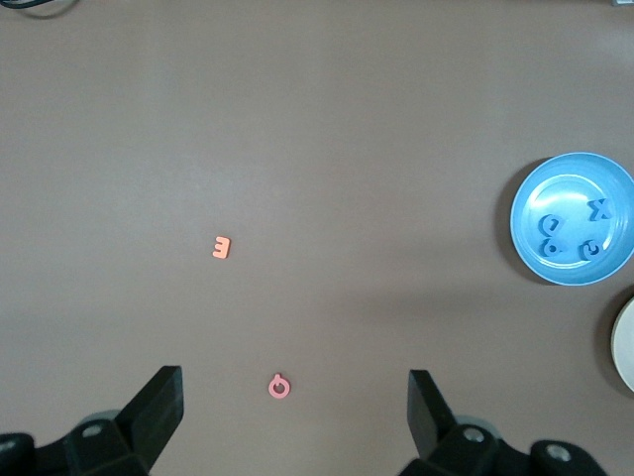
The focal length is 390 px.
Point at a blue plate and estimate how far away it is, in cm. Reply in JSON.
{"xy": [573, 205], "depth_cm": 58.1}
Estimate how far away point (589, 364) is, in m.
0.604
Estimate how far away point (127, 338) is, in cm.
60.5
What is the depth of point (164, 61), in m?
0.576
